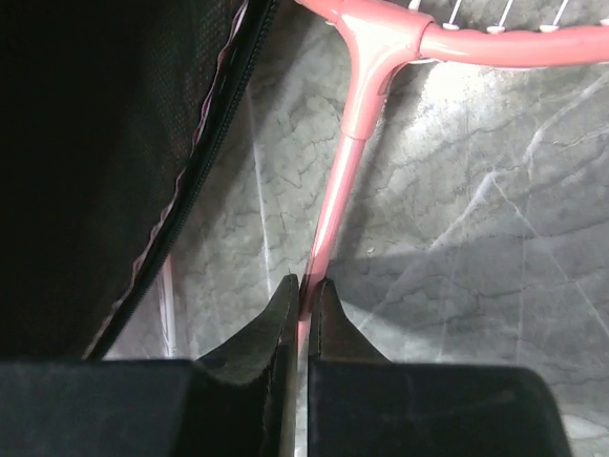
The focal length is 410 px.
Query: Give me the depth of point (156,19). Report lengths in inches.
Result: Point (156,19) appears at a camera distance of 4.4 inches.
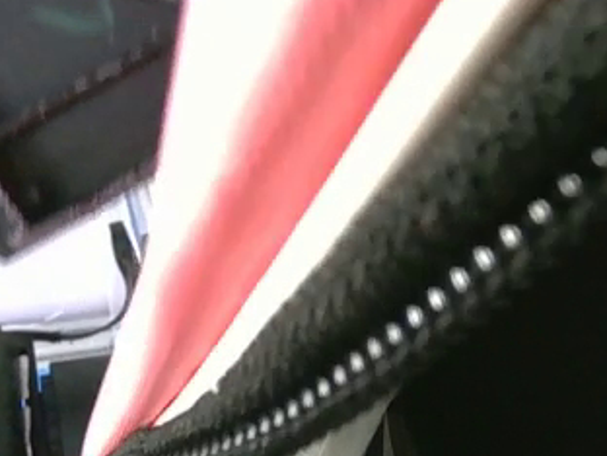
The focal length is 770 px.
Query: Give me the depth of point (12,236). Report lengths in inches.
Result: Point (12,236) appears at a camera distance of 6.6 inches.
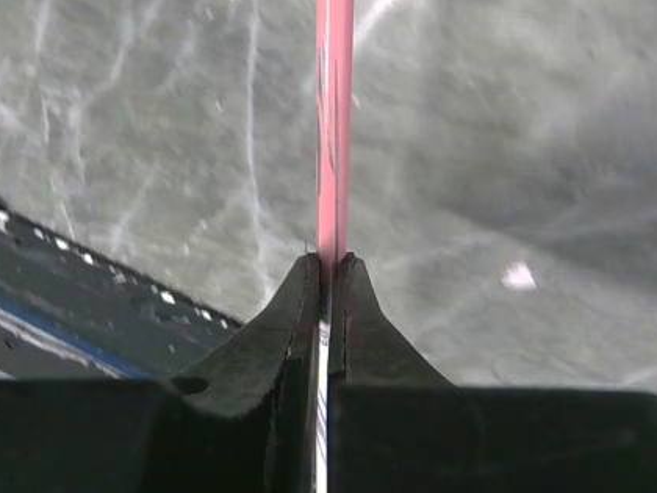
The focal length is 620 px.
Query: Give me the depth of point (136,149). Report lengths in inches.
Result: Point (136,149) appears at a camera distance of 8.2 inches.
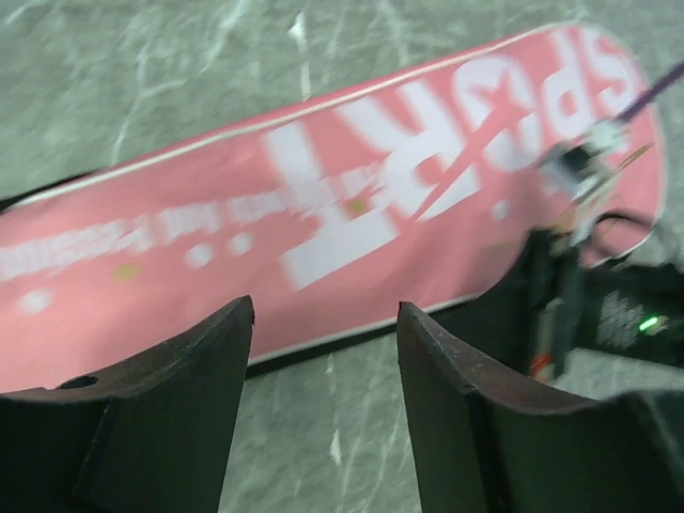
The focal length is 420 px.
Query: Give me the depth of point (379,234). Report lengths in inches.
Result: Point (379,234) appears at a camera distance of 12.5 inches.
